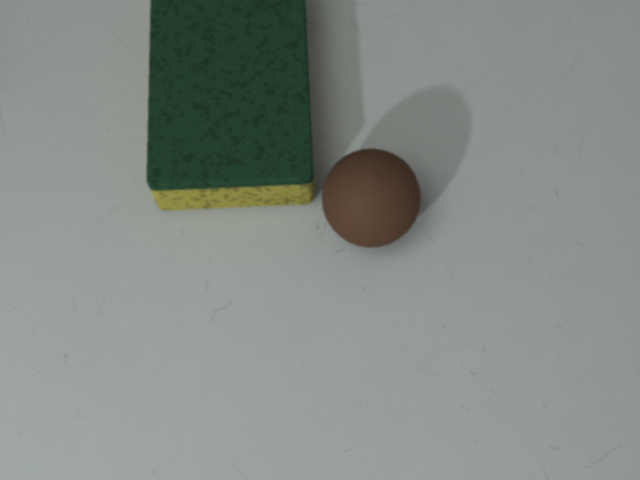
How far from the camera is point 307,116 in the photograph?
37.7 cm

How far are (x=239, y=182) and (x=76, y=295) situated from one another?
0.08 m

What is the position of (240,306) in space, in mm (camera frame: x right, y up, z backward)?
(-32, -27, -377)

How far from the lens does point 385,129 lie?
0.41m

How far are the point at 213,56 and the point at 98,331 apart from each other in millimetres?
123

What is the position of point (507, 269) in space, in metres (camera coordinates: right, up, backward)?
(0.077, -0.012, -0.383)

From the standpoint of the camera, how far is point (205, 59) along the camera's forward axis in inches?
15.23

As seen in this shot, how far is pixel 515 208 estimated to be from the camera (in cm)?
39.2

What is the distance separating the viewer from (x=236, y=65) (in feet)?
1.26

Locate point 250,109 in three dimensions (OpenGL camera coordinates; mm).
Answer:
(-28, 53, -378)

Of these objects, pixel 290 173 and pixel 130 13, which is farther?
pixel 130 13

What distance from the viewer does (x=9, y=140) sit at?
40.4cm

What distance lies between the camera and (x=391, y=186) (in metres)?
0.35

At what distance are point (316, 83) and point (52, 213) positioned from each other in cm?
12.8

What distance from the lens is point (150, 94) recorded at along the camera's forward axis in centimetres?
38.1

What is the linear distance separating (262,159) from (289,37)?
0.06 meters

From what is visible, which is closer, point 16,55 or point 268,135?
point 268,135

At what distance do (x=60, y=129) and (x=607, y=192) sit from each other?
0.24 metres

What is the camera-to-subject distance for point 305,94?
381 mm

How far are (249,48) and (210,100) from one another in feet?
0.10

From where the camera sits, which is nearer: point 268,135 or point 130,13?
point 268,135
